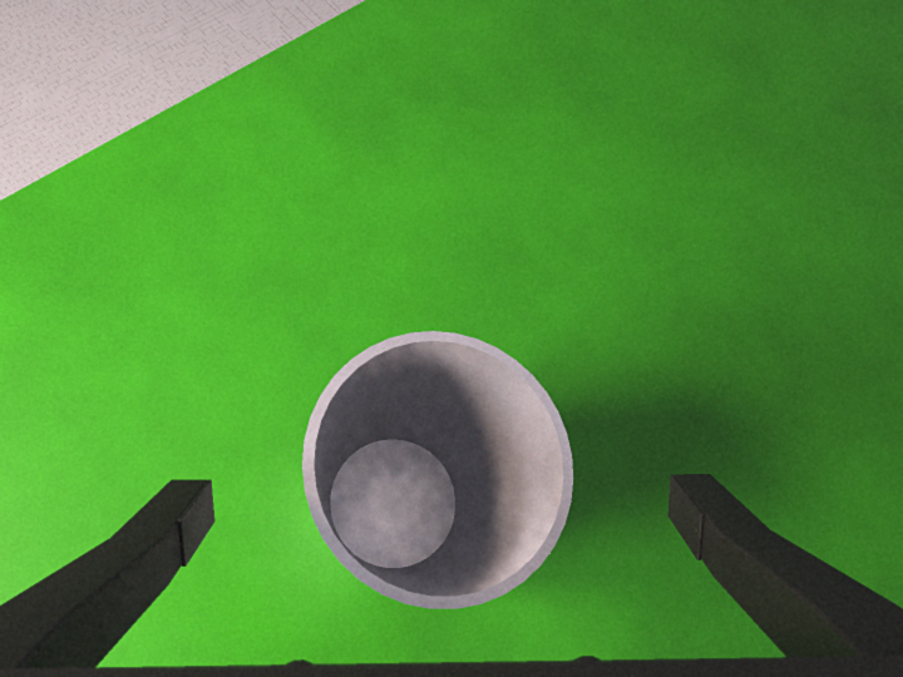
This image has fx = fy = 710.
Q: Is the point at (743, 163) rightward of where the gripper currently is?
A: yes
Q: Is the point at (152, 438) rightward of where the gripper currently is?
A: no
Q: Is the point at (702, 645) rightward of where the gripper currently is?
A: yes
